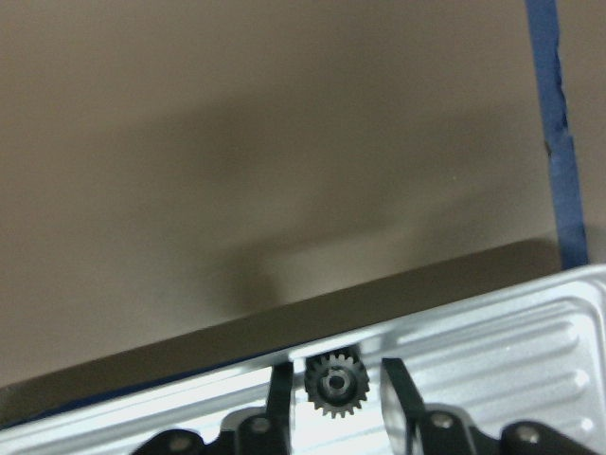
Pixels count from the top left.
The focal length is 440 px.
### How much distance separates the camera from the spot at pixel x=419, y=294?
15.9 centimeters.

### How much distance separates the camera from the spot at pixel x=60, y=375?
15.8 centimeters.

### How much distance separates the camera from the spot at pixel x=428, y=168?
15.1 centimeters.

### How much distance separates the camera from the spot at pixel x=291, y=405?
12.5 centimeters.

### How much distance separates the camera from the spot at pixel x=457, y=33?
14.4 centimeters.

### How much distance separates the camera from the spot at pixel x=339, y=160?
14.9 centimeters.

